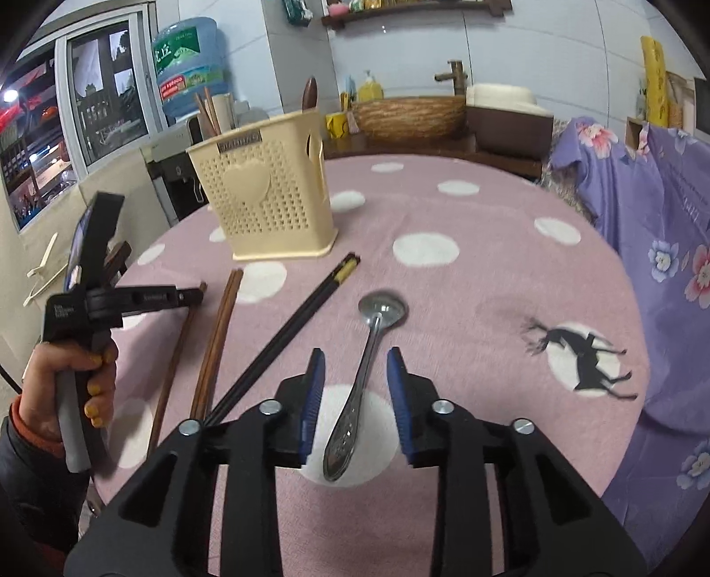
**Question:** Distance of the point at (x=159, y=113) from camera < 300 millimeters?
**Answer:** No.

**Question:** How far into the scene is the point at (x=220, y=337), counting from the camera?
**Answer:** 216 millimeters.

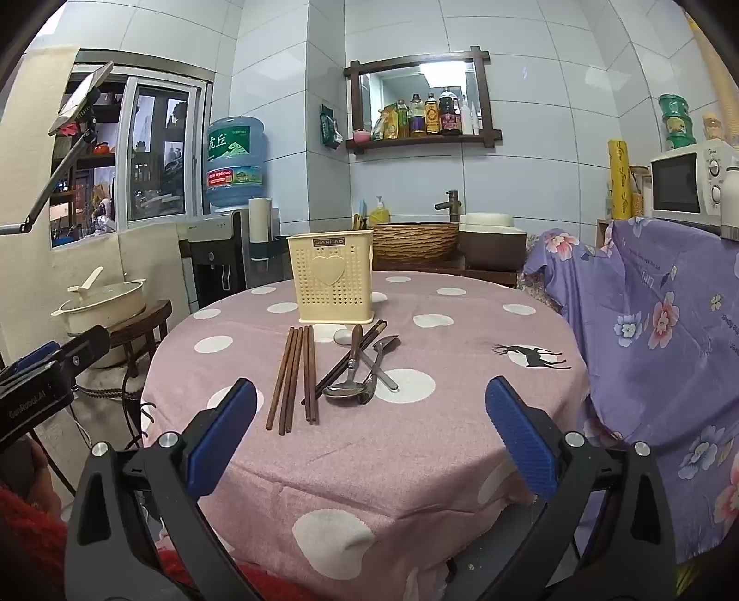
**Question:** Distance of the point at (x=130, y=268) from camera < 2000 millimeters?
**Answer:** Yes.

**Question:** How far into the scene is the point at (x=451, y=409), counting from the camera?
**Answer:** 252 millimeters.

